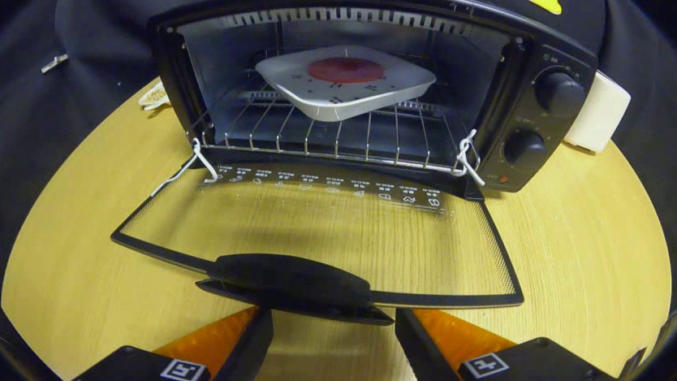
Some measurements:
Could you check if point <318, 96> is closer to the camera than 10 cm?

nope

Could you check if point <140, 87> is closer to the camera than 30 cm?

nope

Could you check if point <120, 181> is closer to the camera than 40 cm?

yep

